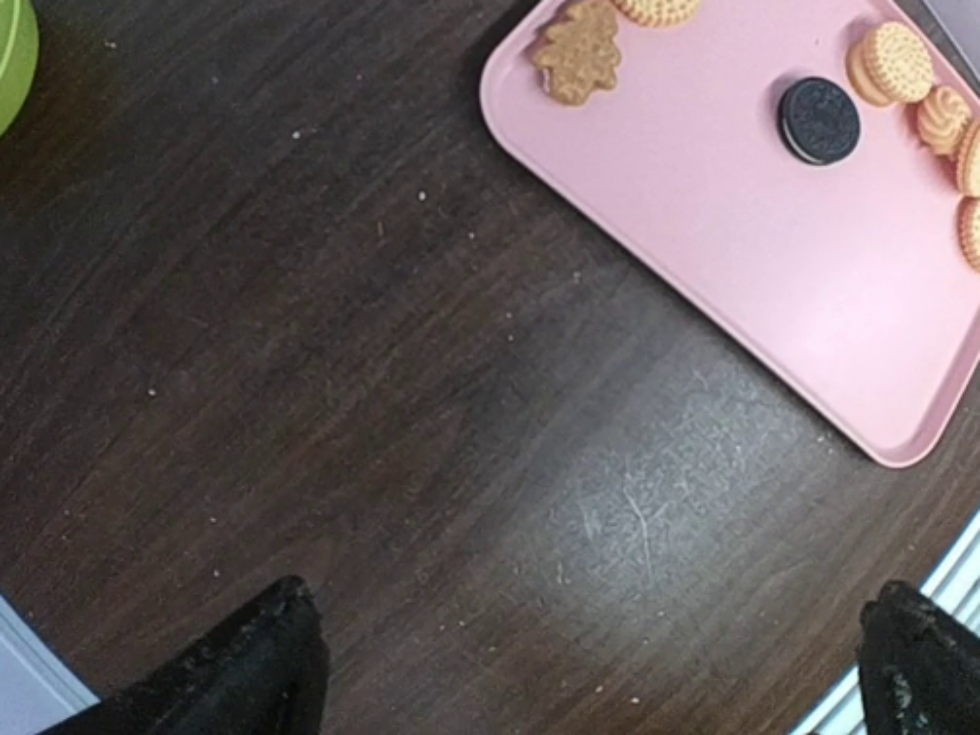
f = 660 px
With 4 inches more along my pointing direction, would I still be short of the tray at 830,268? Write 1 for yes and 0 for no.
1

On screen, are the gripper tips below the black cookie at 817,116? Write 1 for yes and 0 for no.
1.

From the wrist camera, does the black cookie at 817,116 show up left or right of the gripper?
Looks like right.

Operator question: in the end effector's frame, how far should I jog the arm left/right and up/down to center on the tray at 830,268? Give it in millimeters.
In the gripper frame, pointing the fingers straight at the tray at 830,268 calls for a shift of 122 millimeters to the right and 37 millimeters down.

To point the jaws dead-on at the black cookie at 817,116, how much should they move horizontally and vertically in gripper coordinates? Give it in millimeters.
Go 114 millimeters to the right and 37 millimeters up.

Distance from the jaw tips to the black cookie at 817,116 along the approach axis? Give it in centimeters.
Still 25.8 centimeters.

